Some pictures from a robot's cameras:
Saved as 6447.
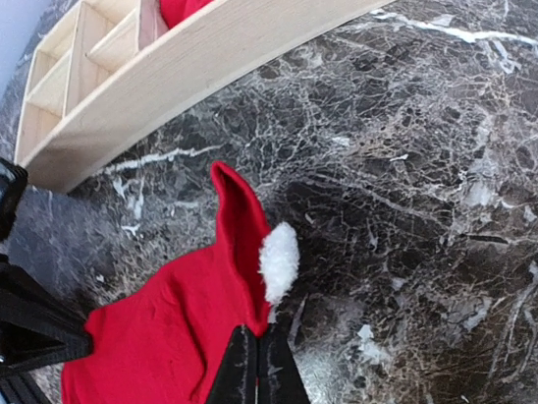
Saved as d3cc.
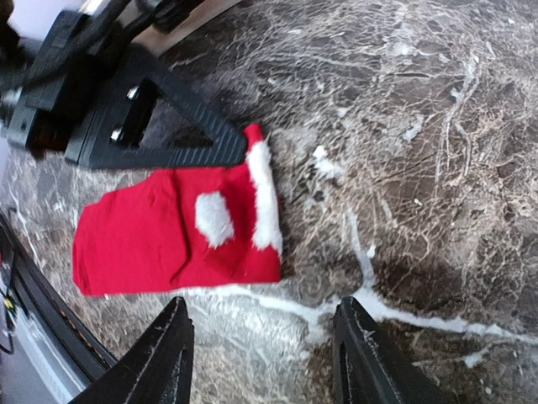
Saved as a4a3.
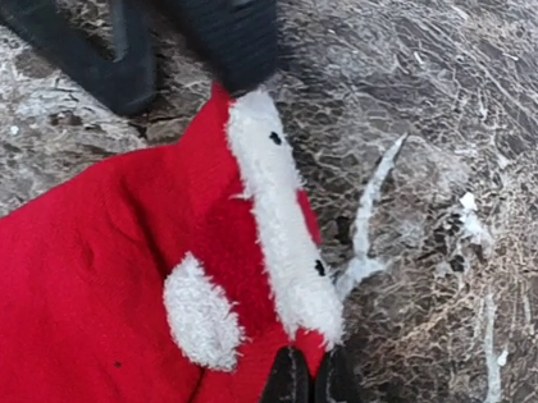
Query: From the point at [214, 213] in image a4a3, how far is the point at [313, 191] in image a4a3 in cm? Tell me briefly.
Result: Best guess: 3.5 cm.
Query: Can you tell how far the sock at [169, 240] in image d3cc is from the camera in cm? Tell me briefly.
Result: Its depth is about 16.2 cm.
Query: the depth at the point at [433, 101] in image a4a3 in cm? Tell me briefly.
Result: The camera is 14.8 cm from the point at [433, 101] in image a4a3.
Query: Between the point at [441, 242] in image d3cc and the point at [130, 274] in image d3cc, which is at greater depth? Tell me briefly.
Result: the point at [130, 274] in image d3cc
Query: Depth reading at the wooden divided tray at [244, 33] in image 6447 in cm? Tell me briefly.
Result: The camera is 16.4 cm from the wooden divided tray at [244, 33] in image 6447.
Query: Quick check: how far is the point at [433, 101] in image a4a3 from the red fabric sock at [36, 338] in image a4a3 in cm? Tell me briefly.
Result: Just about 14.9 cm.
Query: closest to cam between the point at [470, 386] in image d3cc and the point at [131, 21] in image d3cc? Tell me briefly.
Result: The point at [470, 386] in image d3cc sits closer.
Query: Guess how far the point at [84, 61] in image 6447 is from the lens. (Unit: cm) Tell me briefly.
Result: 21.7 cm or so.
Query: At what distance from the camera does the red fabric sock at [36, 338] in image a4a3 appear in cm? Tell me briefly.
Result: 10.3 cm from the camera.
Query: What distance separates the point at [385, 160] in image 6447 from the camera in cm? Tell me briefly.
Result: Looks like 14.6 cm.
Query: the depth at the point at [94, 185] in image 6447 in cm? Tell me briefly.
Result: 23.7 cm or so.
